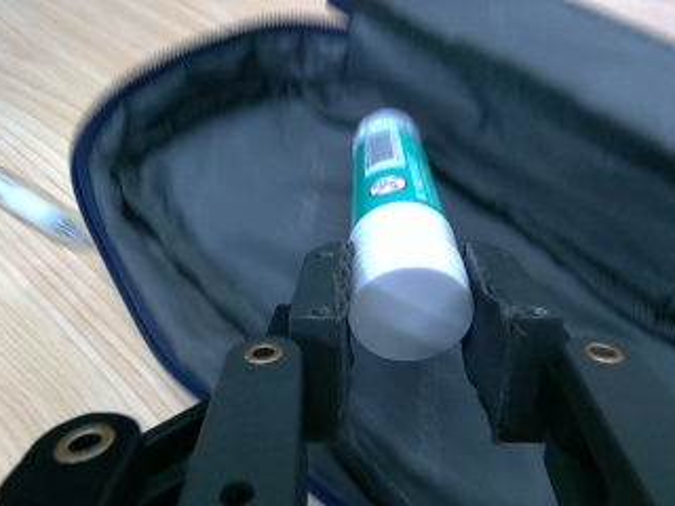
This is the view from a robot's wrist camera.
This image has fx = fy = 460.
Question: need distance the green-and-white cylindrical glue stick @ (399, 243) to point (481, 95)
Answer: 9.4 cm

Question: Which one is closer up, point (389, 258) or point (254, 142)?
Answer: point (389, 258)

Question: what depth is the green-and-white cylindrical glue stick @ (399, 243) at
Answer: 9.3 cm

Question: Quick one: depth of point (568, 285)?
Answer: 14.8 cm

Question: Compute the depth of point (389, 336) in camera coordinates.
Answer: 9.2 cm

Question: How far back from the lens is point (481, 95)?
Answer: 16.0 cm

